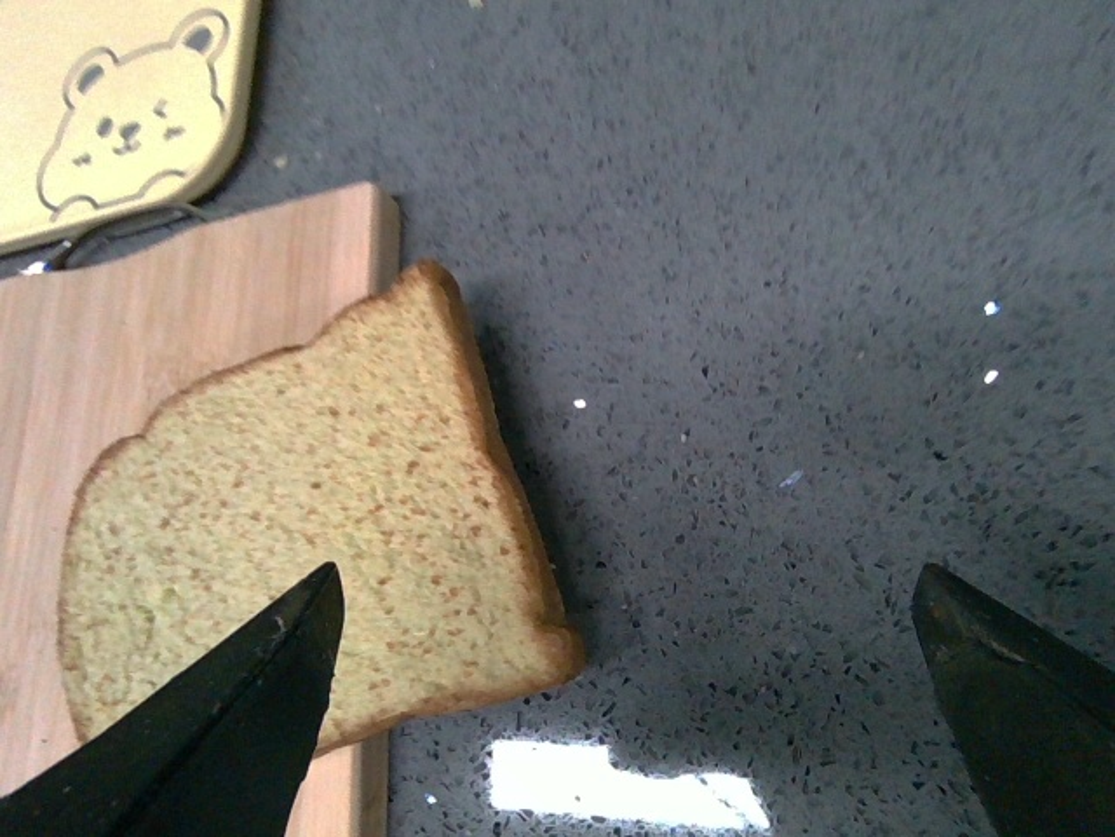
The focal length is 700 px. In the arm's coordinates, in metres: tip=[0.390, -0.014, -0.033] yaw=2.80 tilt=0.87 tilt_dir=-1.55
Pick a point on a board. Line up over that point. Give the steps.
Board: at (176, 314)
Where the gripper would land: (712, 601)
Gap right in the image: about -0.177 m
Gap up in the image: about 0.095 m
Image right, in the arm's axes = (cos(yaw), sin(yaw)) = (cos(2.80), sin(2.80)) = (-0.942, 0.335)
Image up, in the arm's axes = (-sin(yaw), cos(yaw)) = (-0.335, -0.942)
Move = gap right * image right + gap up * image up = -0.177 * (-0.942, 0.335) + 0.095 * (-0.335, -0.942) = (0.135, -0.149) m
Goal = tip + move = (0.390, -0.014) + (0.135, -0.149) = (0.525, -0.163) m
Length of the move = sqrt(0.135^2 + (-0.149)^2) = 0.201 m
Lined up to begin with (within 0.02 m)? 0.201 >= 0.02, so no
